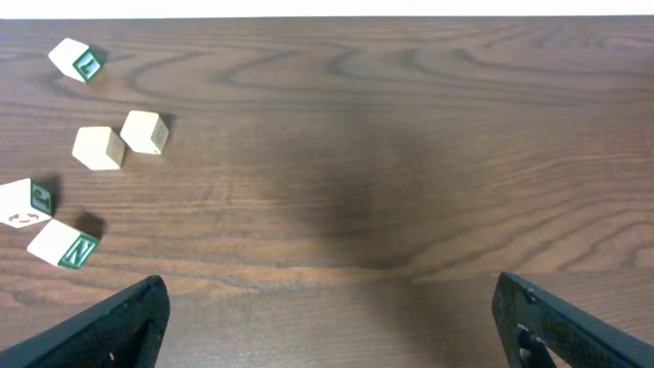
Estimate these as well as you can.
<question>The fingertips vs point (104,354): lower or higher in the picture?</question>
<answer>In the picture, the fingertips appear higher than point (104,354).</answer>
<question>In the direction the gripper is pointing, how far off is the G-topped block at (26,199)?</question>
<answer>181 millimetres from the fingertips.</answer>
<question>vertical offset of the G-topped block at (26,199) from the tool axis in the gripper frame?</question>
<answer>Move the gripper 62 millimetres down.</answer>
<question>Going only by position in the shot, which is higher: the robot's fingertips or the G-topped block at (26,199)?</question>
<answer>In the shot, the G-topped block at (26,199) appears higher than the robot's fingertips.</answer>
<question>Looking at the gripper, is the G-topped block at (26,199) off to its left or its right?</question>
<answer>Left, judging by the image.</answer>
